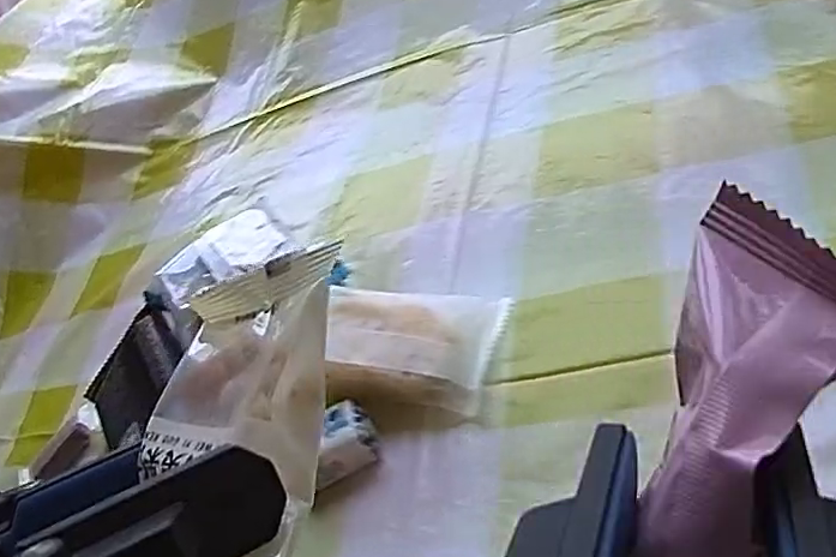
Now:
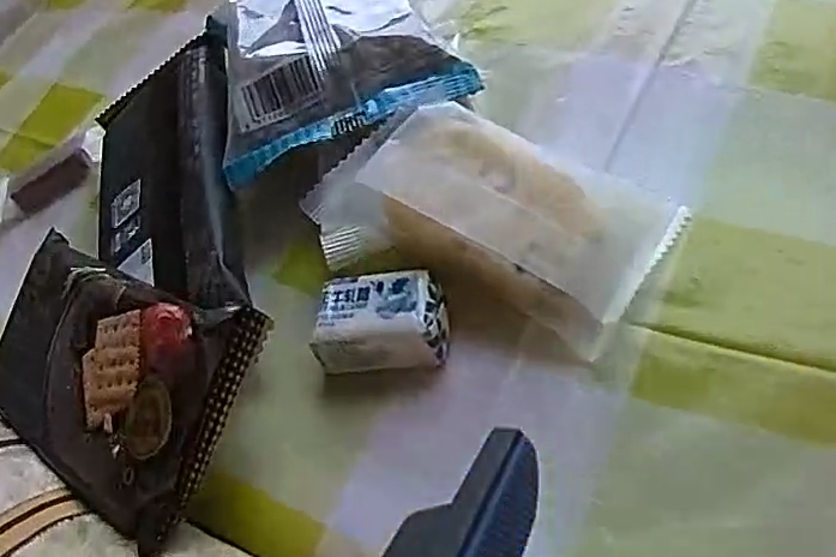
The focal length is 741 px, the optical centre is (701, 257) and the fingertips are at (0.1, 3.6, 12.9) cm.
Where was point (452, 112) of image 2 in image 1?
[333, 292]
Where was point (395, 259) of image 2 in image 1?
[325, 399]
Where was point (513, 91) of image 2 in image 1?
[375, 271]
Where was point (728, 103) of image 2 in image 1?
[523, 219]
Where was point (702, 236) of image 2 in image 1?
[525, 311]
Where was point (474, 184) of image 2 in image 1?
[360, 331]
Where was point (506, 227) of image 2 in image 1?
[390, 350]
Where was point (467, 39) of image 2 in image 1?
[332, 246]
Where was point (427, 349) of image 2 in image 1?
[365, 449]
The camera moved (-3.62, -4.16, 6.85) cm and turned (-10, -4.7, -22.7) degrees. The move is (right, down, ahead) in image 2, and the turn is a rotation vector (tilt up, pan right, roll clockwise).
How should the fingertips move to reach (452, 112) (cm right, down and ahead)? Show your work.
Same point in image 1: (333, 292)
Lens distortion: too large to triangulate
Depth by eye ≈ 18.5 cm
Right of the camera ≈ -6.5 cm
Down from the camera ≈ -3.8 cm
From the fingertips = (right, down, depth) - fingertips = (-6.5, -3.8, 18.5) - (0.1, 3.6, 12.9) = (-6.6, -7.4, 5.6) cm
Would closing now pinch that exact spot? no
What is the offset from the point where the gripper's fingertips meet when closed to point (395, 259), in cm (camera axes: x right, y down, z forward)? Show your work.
Same point in image 1: (325, 399)
Lens distortion: large, but it has little effect on this depth
Corrected for the turn = (325, 399) rotated by (10, 4.7, 22.7) degrees = (398, 131)
Shift in y = 131 - 259 = -128 px
Pixels from centre = 131 - 257 = -126 px
Depth = (focal length × move down - pixels from centre × move ahead) / shift = (741 × (-4.16) - (-126) × 6.85) / (-128) = (-3082.56 - (-863.1)) / (-128) = -2219.46 / (-128) = 17.3 cm
Right of the camera ≈ -7.6 cm
Down from the camera ≈ 0.1 cm
From the fingertips = (right, down, depth) - fingertips = (-7.6, 0.1, 17.3) - (0.1, 3.6, 12.9) = (-7.7, -3.5, 4.4) cm
Would closing now pinch that exact spot? no
